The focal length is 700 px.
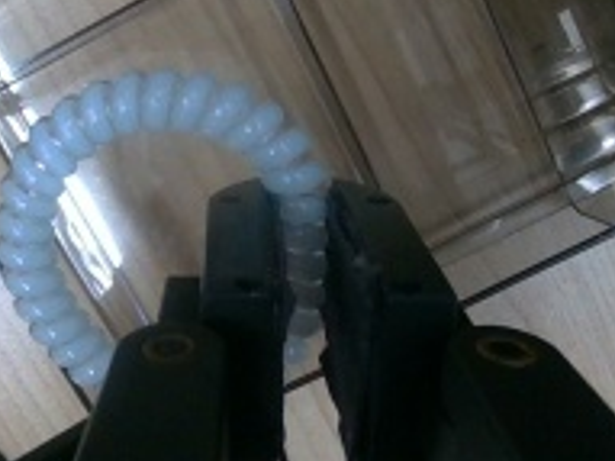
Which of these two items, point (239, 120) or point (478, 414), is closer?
point (478, 414)

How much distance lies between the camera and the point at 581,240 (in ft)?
0.542

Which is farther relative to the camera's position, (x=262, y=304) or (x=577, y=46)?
(x=577, y=46)

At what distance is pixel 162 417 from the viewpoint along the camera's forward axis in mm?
61

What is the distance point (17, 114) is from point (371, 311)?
93mm

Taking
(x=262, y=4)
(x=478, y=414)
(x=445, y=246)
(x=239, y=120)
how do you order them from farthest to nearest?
(x=445, y=246) → (x=262, y=4) → (x=239, y=120) → (x=478, y=414)

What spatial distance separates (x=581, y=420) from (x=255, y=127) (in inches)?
2.03

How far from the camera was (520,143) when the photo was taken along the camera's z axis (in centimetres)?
15.6

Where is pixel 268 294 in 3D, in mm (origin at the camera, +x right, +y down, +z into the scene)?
(-4, 7, 77)

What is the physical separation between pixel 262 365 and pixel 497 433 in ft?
0.085

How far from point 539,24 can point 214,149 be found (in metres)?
0.072

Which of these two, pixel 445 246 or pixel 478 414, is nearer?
pixel 478 414

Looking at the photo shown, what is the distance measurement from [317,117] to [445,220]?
0.037 metres

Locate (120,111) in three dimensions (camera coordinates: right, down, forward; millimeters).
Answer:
(-24, -16, 89)

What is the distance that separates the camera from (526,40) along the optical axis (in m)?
0.150

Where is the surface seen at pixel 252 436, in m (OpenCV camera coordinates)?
(-0.006, 0.023, 0.079)

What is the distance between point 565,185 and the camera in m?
0.160

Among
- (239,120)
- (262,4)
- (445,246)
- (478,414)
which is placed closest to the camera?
(478,414)

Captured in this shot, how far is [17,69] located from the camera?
0.134 meters

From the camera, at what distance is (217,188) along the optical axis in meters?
0.147

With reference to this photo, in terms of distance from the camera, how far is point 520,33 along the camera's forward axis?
149mm

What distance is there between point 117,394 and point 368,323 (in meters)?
0.029

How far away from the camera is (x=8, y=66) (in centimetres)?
13.3
